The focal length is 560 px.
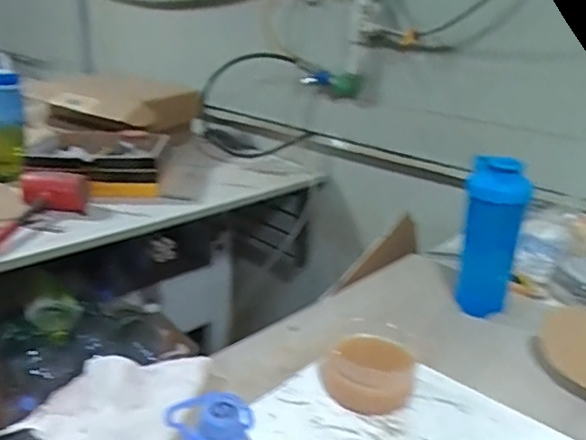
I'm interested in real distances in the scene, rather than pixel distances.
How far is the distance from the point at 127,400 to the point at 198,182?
3.210ft

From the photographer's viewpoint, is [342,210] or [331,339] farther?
[342,210]

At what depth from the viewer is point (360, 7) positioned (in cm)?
116.7

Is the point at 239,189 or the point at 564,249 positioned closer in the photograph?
the point at 564,249

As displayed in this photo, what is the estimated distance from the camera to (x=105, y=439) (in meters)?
0.543

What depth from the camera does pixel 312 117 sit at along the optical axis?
1410 mm

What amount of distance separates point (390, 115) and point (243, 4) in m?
0.455

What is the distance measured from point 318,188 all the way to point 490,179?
72.3 cm

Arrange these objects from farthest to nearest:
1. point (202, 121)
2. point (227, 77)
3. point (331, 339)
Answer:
1. point (202, 121)
2. point (227, 77)
3. point (331, 339)

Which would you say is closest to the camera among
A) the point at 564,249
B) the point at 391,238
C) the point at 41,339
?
the point at 564,249

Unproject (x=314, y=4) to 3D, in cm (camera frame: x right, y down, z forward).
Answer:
(5.1, -51.7, 134.6)

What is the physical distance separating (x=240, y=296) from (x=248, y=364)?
3.091 ft

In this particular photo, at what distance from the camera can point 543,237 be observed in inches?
35.20

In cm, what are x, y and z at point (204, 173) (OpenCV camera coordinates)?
(-24.2, -12.8, 154.3)

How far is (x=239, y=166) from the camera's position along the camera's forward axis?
1.518 metres

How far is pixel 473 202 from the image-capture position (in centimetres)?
78.9

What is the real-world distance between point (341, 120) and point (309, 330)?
29.94 inches

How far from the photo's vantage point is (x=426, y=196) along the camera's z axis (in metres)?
1.430

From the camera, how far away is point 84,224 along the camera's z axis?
3.881 ft

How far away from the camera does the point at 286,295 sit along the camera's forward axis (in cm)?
157.3

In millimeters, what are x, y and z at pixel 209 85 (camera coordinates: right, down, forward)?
(-218, -350, 1464)

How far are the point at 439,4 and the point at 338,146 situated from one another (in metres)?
0.425

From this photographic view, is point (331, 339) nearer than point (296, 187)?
Yes
